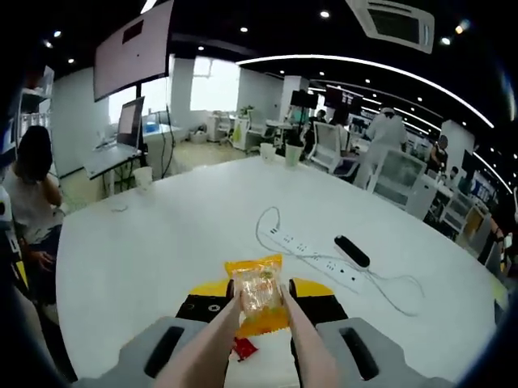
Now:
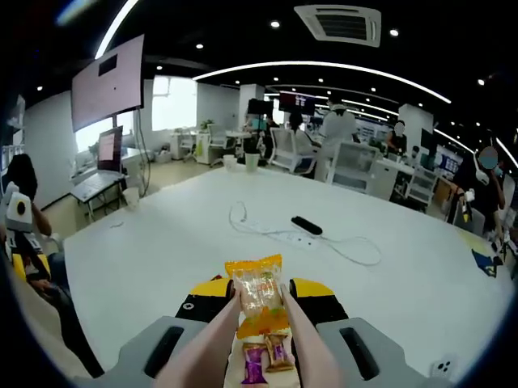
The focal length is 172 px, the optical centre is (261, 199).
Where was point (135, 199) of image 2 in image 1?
[146, 181]
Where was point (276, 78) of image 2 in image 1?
[322, 73]
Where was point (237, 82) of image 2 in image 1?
[282, 71]
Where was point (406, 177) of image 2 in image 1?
[443, 199]
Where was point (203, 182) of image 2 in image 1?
[232, 170]
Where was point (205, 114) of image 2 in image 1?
[246, 100]
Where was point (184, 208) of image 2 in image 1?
[202, 200]
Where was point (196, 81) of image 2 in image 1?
[239, 66]
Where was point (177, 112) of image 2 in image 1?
[218, 95]
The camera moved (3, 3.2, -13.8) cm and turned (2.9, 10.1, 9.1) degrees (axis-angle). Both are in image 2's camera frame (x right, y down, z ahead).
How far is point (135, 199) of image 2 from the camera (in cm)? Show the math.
Same point in image 1: (146, 181)
Lens distortion: too large to triangulate
Estimated depth ≈ 55.1 cm
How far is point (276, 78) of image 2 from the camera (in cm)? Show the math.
Same point in image 1: (322, 73)
Lens distortion: too large to triangulate
Estimated depth ≈ 463.0 cm
